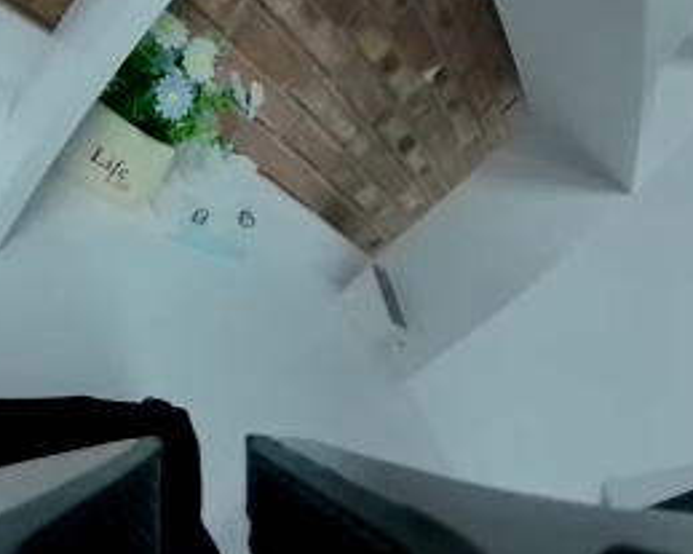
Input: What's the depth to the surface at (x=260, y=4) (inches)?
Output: 17.0 inches.
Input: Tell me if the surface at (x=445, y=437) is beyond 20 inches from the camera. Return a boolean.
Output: True
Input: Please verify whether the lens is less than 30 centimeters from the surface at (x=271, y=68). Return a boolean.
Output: False
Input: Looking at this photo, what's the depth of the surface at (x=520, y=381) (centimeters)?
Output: 67.9 centimeters.
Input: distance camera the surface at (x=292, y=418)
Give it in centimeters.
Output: 37.2 centimeters.
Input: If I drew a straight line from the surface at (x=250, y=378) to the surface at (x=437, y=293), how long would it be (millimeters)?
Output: 509 millimeters.
